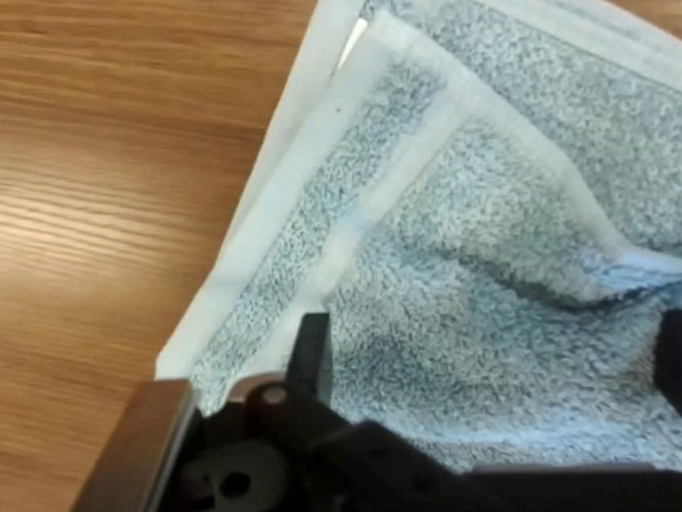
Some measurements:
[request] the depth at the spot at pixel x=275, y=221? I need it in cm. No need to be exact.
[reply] 20 centimeters.
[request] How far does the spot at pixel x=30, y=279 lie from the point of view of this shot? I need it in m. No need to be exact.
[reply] 0.26 meters.
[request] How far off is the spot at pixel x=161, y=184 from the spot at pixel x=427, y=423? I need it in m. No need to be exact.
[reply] 0.13 meters.
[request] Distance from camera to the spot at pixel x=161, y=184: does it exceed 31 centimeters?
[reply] No.
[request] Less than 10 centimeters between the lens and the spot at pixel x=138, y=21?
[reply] No.
